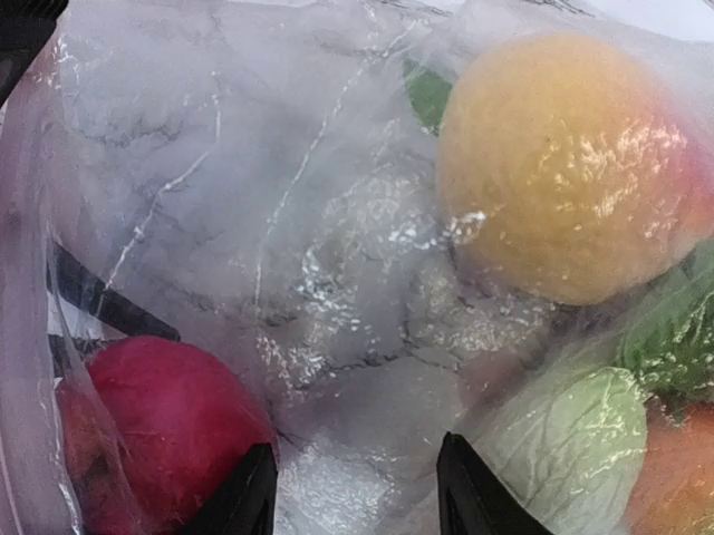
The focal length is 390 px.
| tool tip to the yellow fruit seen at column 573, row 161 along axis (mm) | 8 |
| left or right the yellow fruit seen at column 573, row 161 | right |
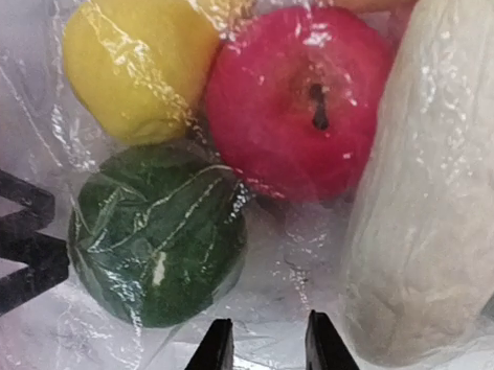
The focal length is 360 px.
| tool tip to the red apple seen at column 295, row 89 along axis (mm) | 45 |
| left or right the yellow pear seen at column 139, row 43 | left |
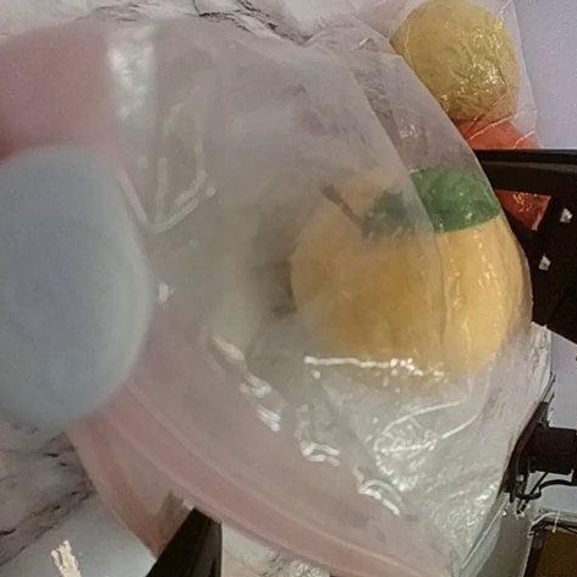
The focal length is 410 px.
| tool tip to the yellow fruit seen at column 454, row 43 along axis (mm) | 155 |
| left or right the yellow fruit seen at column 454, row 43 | right |
